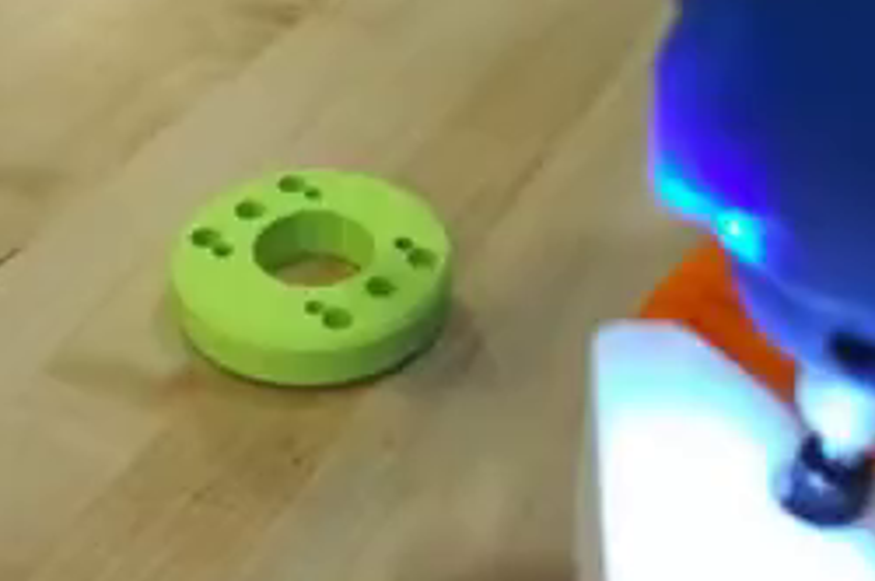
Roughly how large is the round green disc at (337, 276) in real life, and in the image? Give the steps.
Actual span ≈ 8.4 cm
Opposite edges: (169, 276), (446, 276)
Span in the image = 446 − 169 = 277 px
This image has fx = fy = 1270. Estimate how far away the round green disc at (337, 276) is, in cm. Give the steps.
Depth = focal length × actual span ÷ span in the image = 1270 × 8.4 ÷ 277 = 38.5 cm
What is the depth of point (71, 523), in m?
0.335
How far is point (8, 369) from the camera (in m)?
0.377
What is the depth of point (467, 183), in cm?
46.8
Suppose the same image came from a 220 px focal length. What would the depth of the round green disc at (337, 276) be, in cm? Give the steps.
Depth = focal length × actual span ÷ span in the image = 220 × 8.4 ÷ 277 = 6.7 cm
